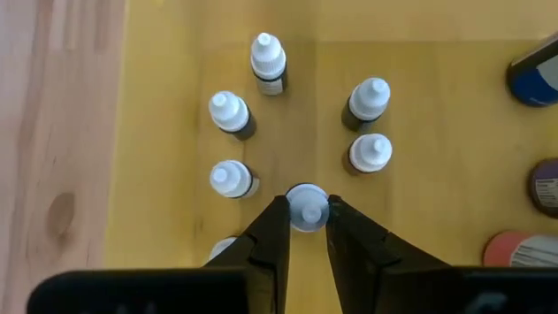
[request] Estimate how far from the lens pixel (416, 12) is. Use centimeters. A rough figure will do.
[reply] around 18 cm
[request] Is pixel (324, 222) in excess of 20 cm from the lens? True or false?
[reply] false
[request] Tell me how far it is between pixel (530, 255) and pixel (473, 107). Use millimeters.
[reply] around 85 mm
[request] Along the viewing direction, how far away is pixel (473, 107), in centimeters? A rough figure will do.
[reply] around 17 cm
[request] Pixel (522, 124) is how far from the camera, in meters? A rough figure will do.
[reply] around 0.17 m
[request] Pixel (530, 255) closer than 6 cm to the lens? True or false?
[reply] false
